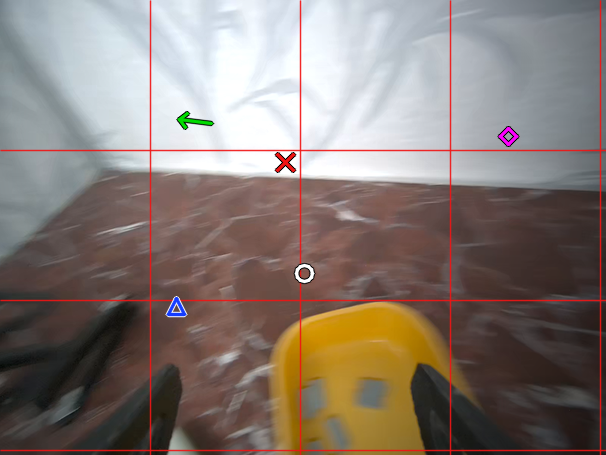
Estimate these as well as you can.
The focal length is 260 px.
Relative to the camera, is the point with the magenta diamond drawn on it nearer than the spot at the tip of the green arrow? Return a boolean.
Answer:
true
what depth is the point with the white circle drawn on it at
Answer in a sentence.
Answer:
From the viewpoint of this photo, the point with the white circle drawn on it is 15.8 in away.
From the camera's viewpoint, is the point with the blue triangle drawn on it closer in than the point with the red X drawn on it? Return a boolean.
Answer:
true
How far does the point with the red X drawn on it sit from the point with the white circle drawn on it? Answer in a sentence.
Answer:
The segment joining the point with the white circle drawn on it and the point with the red X drawn on it has a length of 12.3 in.
